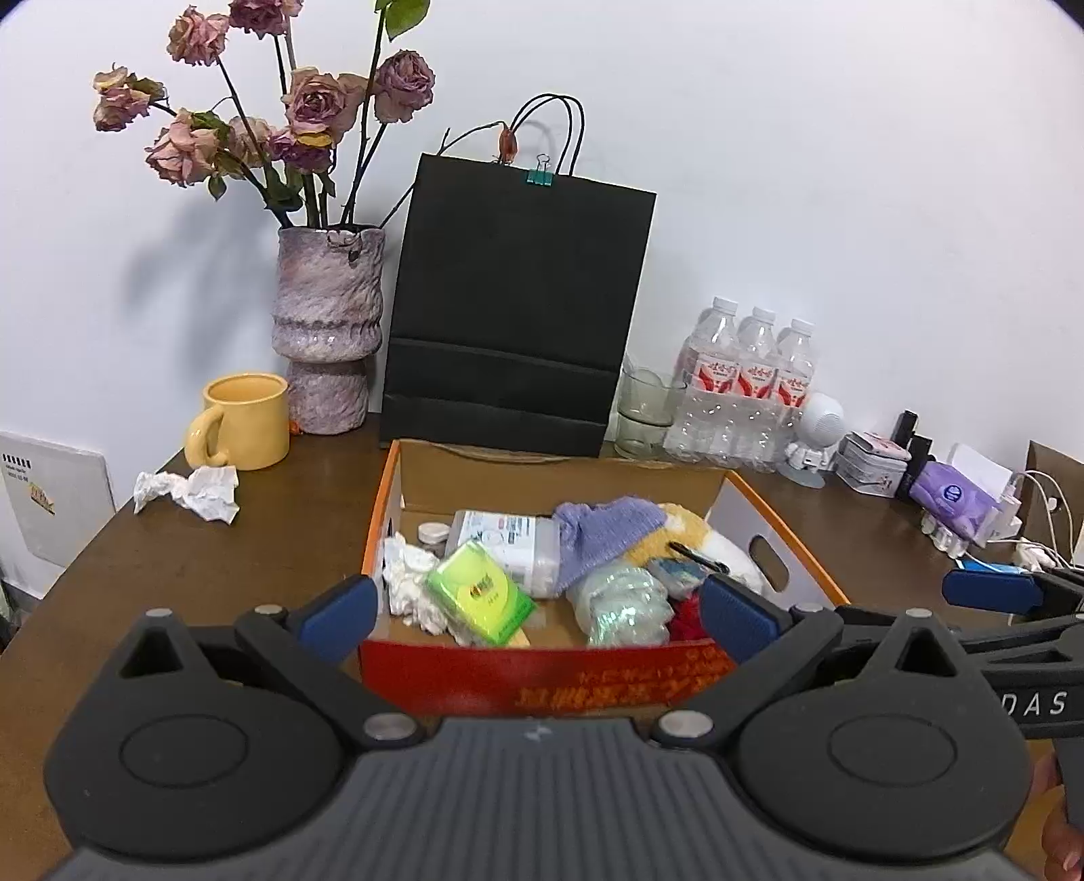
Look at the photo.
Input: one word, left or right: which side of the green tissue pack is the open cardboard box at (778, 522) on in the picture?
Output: right
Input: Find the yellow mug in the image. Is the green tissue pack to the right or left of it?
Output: right
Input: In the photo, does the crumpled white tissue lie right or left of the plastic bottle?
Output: left
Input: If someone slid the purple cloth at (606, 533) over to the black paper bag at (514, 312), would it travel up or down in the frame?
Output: up
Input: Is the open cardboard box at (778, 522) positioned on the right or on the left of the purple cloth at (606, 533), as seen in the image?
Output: right
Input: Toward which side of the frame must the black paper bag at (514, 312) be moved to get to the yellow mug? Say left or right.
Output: left
